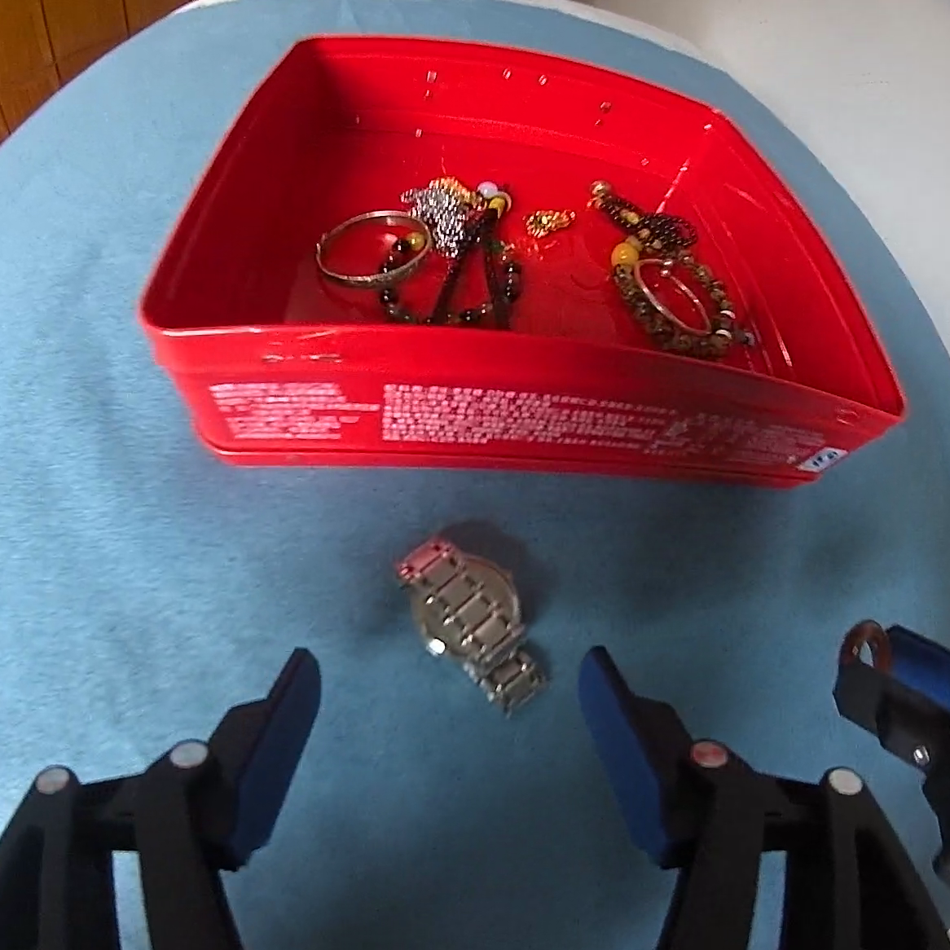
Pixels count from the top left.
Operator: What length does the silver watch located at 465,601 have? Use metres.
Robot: 0.054 m
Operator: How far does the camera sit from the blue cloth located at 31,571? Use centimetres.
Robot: 12.6 cm
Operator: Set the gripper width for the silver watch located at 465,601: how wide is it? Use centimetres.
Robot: 2.8 cm
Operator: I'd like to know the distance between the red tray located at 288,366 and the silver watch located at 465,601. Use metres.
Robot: 0.076 m
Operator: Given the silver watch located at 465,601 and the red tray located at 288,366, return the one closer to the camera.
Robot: the red tray
